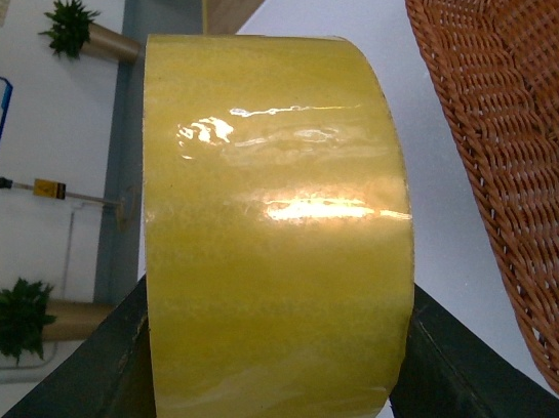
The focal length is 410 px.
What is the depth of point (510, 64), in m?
0.31
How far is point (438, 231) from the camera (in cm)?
34.5
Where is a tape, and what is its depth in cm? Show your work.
Pixel: (278, 220)
Endpoints: (146, 226), (411, 226)
Size in pixels = 411 - 146 = 265 px
Real size: about 4.8 cm
Depth = focal length * real size / size in pixels = 410 * 4.8 / 265 = 7.4 cm
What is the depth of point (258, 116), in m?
0.08
